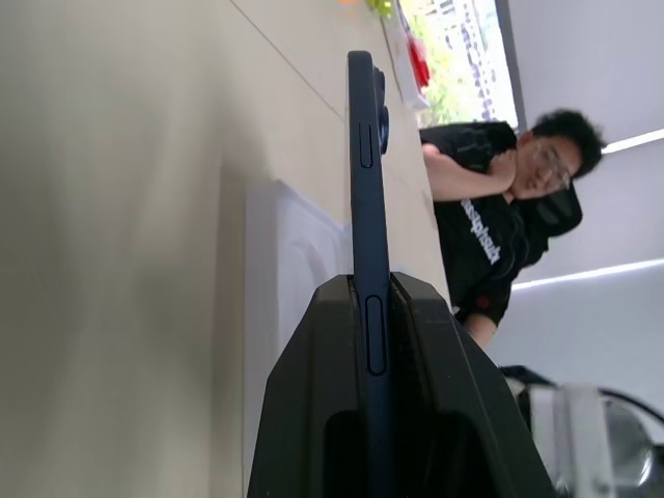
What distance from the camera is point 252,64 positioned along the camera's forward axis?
0.26 m

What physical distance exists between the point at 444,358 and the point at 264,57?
26.5 centimetres

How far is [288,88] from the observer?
0.30 m

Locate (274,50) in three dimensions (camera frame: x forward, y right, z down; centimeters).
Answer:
(29.1, -4.1, -14.4)

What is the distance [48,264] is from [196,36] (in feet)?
0.50

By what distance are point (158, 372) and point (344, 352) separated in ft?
0.34

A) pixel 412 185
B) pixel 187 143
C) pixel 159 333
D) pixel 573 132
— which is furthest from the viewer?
pixel 573 132

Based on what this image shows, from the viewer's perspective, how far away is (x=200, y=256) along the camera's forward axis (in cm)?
17.8

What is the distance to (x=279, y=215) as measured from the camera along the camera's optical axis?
0.770 feet

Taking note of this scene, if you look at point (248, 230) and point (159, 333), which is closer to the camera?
point (159, 333)

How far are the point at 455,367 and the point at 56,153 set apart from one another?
13.7 centimetres

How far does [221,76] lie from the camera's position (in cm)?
22.6

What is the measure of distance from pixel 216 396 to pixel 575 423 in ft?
0.64

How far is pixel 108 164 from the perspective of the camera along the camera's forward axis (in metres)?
0.15

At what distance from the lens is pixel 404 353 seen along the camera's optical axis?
7.2 cm

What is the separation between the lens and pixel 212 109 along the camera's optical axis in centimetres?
21.1

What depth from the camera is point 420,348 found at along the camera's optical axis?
66 mm

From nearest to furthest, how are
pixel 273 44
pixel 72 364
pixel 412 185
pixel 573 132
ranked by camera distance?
pixel 72 364
pixel 273 44
pixel 412 185
pixel 573 132

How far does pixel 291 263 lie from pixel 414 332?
0.17m

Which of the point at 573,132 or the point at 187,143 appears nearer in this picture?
the point at 187,143

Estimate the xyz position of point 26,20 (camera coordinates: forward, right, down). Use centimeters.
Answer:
(13.4, -10.1, -7.7)

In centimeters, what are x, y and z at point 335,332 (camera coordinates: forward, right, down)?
(6.9, 0.1, 1.4)

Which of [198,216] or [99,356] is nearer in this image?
[99,356]
